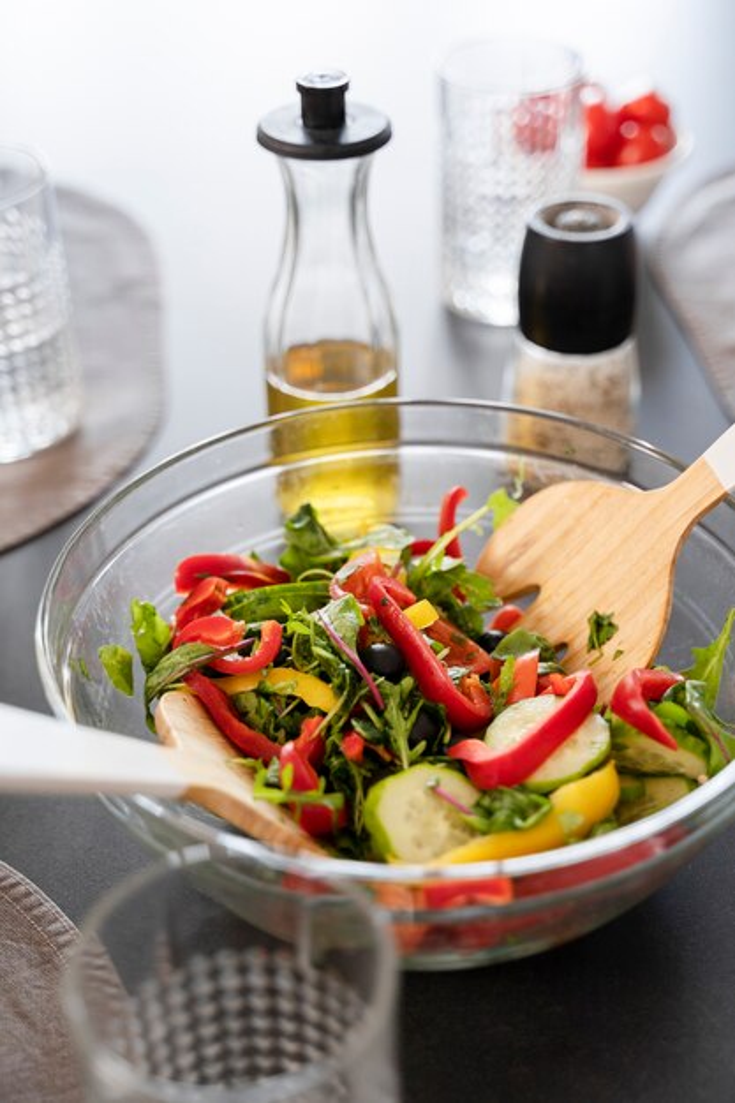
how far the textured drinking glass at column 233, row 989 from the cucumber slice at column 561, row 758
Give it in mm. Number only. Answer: 150
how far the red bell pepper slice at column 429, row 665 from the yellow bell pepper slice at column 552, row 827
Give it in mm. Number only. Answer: 84
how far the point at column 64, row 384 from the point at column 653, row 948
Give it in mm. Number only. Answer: 413
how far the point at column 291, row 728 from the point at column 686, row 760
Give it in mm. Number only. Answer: 132
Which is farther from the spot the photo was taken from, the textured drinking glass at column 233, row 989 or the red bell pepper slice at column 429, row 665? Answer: red bell pepper slice
